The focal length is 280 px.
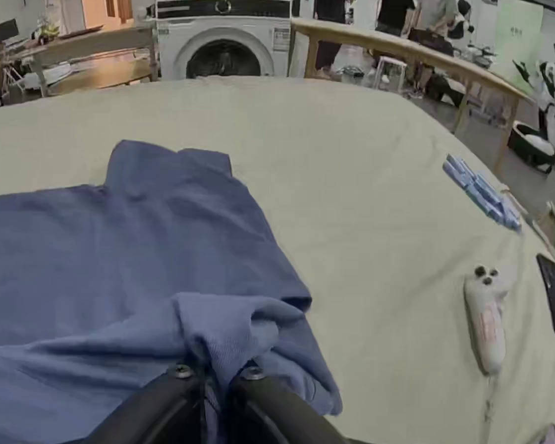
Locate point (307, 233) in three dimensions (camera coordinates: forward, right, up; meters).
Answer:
(0.324, 0.035, -0.013)

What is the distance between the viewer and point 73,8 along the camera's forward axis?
3.615m

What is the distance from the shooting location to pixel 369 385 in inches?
8.05

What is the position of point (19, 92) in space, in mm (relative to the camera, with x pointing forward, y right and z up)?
(2584, -3592, 2006)

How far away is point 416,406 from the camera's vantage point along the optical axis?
0.633 feet

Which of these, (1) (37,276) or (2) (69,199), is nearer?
(1) (37,276)

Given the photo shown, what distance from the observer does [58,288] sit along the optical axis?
0.690ft

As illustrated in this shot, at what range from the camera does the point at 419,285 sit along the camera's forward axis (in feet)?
0.953

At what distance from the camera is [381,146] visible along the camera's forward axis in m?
0.534

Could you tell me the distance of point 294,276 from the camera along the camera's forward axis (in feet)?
0.838

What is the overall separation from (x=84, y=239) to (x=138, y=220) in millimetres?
66

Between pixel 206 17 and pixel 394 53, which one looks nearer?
pixel 206 17

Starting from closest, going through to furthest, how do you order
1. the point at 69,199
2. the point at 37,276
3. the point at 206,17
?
1. the point at 37,276
2. the point at 69,199
3. the point at 206,17

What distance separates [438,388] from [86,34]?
1.731m

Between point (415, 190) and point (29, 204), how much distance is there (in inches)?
22.79

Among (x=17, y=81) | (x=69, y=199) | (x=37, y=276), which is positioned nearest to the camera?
(x=37, y=276)

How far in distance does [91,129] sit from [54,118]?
20.1 cm

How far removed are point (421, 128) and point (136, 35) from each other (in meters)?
1.302

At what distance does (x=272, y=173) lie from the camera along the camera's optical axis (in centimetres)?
40.5

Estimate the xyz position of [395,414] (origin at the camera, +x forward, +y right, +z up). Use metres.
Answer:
(0.188, 0.106, -0.153)

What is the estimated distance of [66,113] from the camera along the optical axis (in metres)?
0.559

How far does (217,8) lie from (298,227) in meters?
1.123

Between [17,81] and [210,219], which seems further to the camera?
[17,81]
